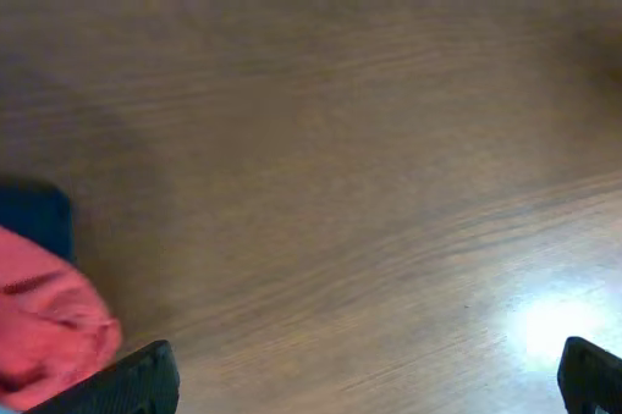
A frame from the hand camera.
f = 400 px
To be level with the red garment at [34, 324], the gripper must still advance 3.5 inches.
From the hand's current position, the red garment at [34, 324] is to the left.
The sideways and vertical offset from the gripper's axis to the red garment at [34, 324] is 6.9 inches left and 2.6 inches down.
